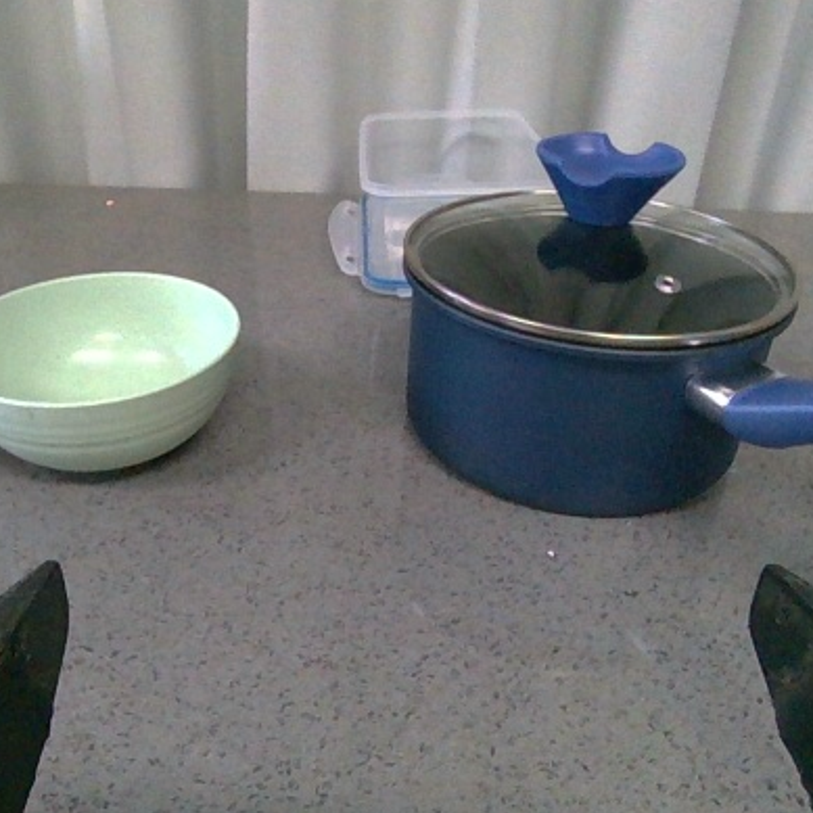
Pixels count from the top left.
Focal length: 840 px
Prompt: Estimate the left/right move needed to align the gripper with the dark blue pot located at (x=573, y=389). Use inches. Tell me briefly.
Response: That's 3.4 inches right.

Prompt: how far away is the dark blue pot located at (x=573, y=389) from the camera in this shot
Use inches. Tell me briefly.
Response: About 12.7 inches.

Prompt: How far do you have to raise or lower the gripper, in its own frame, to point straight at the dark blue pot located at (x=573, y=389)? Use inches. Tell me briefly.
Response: It's 3.5 inches down.

